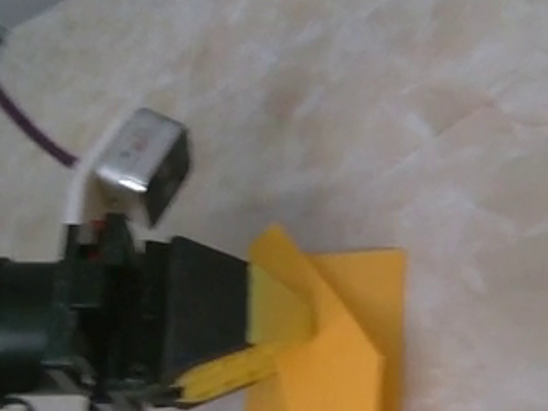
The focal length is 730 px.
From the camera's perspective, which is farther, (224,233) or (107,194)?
(224,233)

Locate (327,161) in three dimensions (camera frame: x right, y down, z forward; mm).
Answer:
(30, -24, 398)

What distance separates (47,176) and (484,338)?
436 millimetres

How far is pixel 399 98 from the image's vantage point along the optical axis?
38.3cm

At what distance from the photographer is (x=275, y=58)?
477mm

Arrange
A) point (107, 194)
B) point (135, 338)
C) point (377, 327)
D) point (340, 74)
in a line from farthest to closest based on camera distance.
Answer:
point (340, 74) → point (377, 327) → point (107, 194) → point (135, 338)

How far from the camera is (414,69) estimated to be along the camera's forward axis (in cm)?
38.5

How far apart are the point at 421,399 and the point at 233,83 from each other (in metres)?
0.27

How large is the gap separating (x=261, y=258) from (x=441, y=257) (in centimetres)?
9.0

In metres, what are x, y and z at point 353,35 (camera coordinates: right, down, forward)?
(0.047, -0.099, 0.433)

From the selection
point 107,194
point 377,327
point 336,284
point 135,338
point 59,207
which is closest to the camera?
point 135,338

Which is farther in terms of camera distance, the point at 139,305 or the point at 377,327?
the point at 377,327

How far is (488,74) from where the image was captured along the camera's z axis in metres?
0.35

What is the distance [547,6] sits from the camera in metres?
0.34

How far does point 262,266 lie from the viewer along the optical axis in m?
0.35

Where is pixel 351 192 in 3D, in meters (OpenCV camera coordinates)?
(0.040, -0.006, 0.375)

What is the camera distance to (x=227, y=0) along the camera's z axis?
1.801ft

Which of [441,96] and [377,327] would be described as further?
[441,96]

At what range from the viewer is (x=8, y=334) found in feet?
0.89

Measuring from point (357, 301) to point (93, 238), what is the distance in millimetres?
124

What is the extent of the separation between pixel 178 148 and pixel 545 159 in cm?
15.6

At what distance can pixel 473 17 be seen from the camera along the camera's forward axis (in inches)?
14.69

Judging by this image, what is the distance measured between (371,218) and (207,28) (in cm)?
25.4
